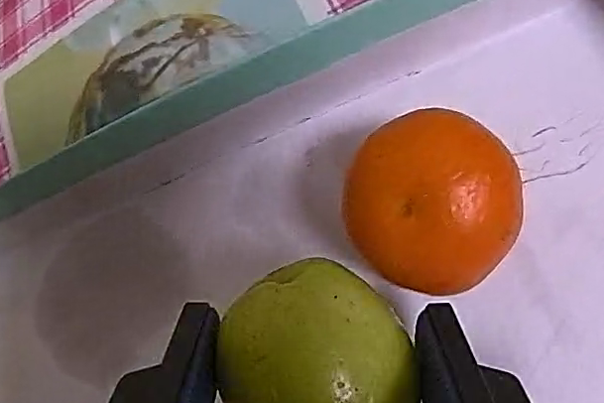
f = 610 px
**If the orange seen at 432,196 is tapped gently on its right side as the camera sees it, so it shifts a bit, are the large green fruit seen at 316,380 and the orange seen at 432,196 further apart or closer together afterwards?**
Closer together.

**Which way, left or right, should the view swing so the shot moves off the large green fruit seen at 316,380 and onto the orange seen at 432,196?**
Right.

